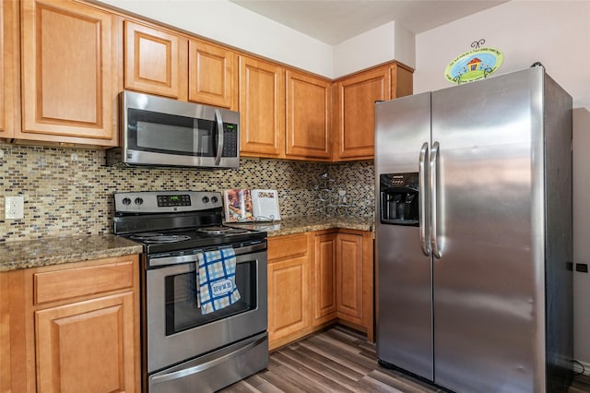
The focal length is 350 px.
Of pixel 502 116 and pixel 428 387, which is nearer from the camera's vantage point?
pixel 502 116

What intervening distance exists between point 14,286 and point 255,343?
1.31 m

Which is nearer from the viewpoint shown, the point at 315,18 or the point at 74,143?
the point at 74,143

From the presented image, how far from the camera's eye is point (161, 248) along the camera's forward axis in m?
1.75

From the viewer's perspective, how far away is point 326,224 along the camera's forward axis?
8.87ft

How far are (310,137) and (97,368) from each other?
2182 millimetres

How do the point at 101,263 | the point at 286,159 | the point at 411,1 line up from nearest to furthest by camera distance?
the point at 101,263, the point at 411,1, the point at 286,159

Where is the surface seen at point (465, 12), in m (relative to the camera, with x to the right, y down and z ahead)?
(1.26, -1.36, 2.59)

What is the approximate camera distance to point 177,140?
2121mm

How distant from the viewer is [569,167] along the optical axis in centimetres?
210

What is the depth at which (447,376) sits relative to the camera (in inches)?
76.9

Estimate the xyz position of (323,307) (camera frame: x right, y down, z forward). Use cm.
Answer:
(22, 87, 275)

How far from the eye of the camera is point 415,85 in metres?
2.96

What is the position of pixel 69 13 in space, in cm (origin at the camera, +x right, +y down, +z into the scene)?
(-116, -94, 180)

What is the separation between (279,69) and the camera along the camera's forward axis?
2.78 metres

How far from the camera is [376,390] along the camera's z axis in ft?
6.59

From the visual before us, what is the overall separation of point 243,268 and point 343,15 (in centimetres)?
200

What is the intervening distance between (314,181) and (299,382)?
73.6 inches

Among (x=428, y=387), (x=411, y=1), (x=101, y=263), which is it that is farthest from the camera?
(x=411, y=1)

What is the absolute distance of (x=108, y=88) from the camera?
1.92 meters

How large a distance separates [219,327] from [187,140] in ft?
3.72

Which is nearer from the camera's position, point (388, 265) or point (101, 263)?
point (101, 263)

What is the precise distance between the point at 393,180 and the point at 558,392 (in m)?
1.40
